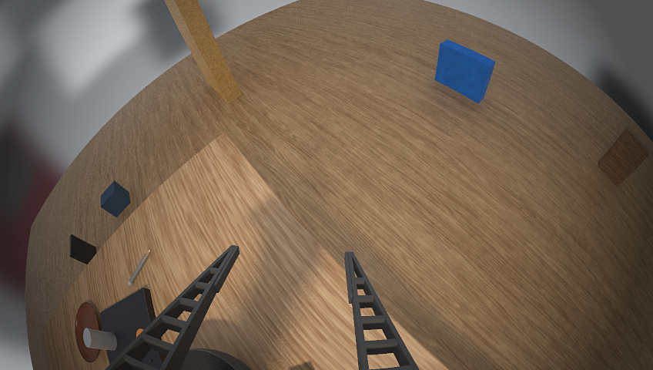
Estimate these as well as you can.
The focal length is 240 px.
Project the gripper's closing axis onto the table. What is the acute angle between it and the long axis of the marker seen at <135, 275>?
60 degrees
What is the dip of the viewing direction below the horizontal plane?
57 degrees
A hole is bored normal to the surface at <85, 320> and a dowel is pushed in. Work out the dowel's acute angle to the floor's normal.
0 degrees
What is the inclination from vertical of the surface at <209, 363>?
40 degrees
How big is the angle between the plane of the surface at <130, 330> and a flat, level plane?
0 degrees
